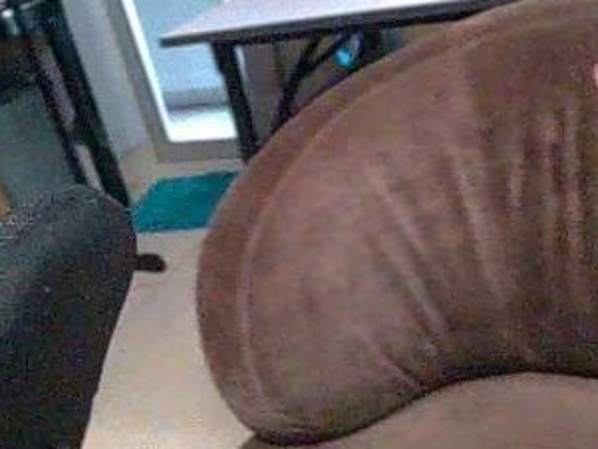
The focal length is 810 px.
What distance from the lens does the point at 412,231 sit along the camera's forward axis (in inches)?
31.05

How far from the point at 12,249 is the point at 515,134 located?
0.733m

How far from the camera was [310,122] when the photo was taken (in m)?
0.816

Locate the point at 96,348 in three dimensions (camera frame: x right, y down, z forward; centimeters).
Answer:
(-2.2, 1.4, 9.1)

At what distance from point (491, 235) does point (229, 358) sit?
27.8 cm

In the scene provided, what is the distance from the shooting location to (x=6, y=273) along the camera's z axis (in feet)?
0.242

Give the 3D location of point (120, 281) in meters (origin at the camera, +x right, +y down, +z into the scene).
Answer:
(-0.022, 0.007, 0.100)

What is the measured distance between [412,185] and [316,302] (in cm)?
14.6

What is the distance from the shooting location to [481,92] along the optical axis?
0.783m

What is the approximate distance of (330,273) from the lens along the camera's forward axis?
0.775 metres

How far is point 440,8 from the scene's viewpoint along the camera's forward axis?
3.000 ft

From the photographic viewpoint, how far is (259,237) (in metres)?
0.770

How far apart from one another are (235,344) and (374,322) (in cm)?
13.5

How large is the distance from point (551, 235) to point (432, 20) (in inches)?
12.43

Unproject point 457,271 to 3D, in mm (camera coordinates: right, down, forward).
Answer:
(156, 45, 796)

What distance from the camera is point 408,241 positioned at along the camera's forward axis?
31.07 inches

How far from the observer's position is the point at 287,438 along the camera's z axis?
31.93 inches

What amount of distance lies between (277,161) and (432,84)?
0.173 m
